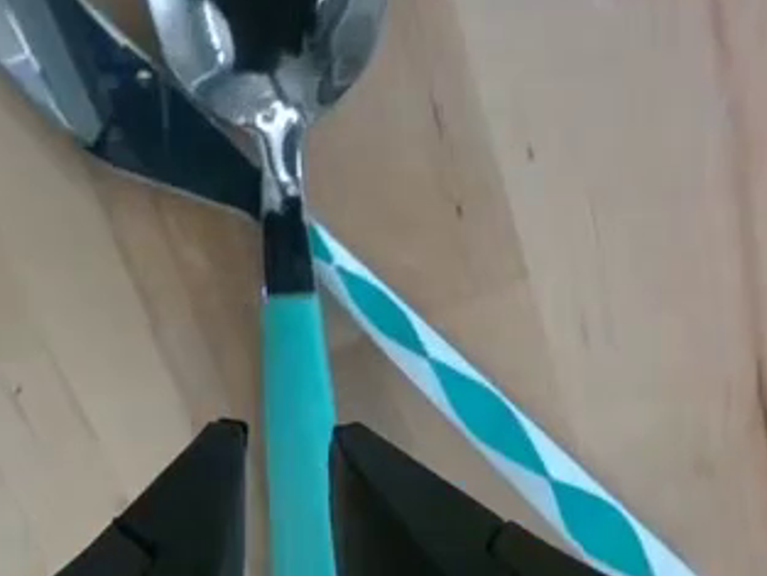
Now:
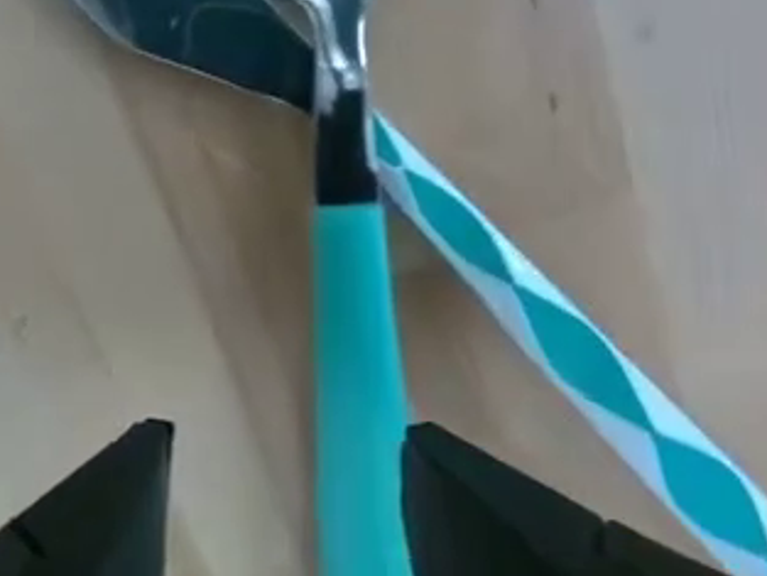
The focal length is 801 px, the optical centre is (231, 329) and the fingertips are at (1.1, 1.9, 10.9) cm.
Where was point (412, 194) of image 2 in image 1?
[343, 284]
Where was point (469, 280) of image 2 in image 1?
[390, 354]
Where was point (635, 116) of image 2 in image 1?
[527, 221]
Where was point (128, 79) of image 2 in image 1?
[109, 192]
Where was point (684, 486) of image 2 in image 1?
[579, 523]
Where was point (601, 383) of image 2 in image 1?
[505, 438]
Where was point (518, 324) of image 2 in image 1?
[433, 390]
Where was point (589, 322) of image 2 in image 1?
[494, 388]
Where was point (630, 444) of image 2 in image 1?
[532, 488]
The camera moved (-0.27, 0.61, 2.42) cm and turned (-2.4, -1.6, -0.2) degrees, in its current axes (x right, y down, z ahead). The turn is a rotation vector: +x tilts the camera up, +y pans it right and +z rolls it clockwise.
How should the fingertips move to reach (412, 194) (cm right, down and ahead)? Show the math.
Same point in image 1: (343, 284)
Lens distortion: small
Corrected for the turn = (343, 284) rotated by (2.4, 1.6, 0.2) degrees = (367, 250)
Disparity in y = 250 - 194 = 56 px
Pixels from centre = 250 - 329 = -79 px
Depth = (focal length * move down - pixels from centre * move ahead) / disparity = (801 * 0.61 - (-79) * 2.42) / 56 = (488.61 - (-191.18)) / 56 = 679.79 / 56 = 12.1 cm
Right of the camera = (x - centre x) * depth / focal length = (412 - 231) * 12.1 / 801 = 2.7 cm
Down from the camera = (y - centre y) * depth / focal length = (194 - 329) * 12.1 / 801 = -2.0 cm
Offset = (right, down, depth) - fingertips = (2.7, -2.0, 12.1) - (1.1, 1.9, 10.9) = (1.6, -3.9, 1.2) cm
If I closed now, would that point be between the fingertips? no
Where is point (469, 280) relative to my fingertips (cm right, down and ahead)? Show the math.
Same point in image 1: (390, 354)
Lens distortion: small
Corrected for the turn = (390, 354) rotated by (2.4, 1.6, 0.2) degrees = (413, 321)
Disparity in x = 413 - 469 = -56 px
Pixels from centre = 413 - 231 = 182 px
Depth = (focal length * move right - pixels from centre * move ahead) / disparity = (801 * (-0.27) - 182 * 2.42) / (-56) = (-216.27 - 440.44) / (-56) = -656.71 / (-56) = 11.7 cm
Right of the camera = (x - centre x) * depth / focal length = (469 - 231) * 11.7 / 801 = 3.5 cm
Down from the camera = (y - centre y) * depth / focal length = (280 - 329) * 11.7 / 801 = -0.7 cm
Offset = (right, down, depth) - fingertips = (3.5, -0.7, 11.7) - (1.1, 1.9, 10.9) = (2.4, -2.6, 0.8) cm
If I closed now, would that point be between the fingertips? no
